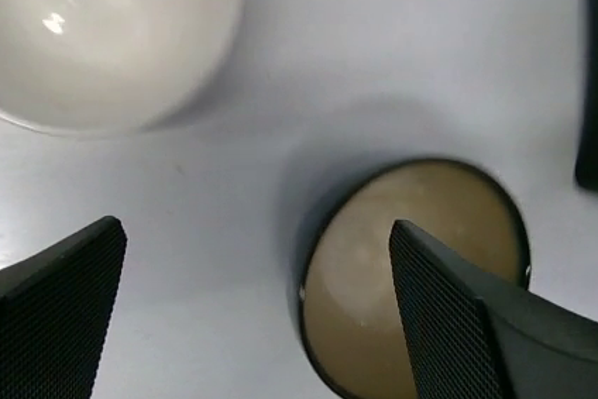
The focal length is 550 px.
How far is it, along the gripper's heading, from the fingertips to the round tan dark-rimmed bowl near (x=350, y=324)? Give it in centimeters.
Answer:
4.5 cm
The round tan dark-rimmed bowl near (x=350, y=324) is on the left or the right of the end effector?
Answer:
Right
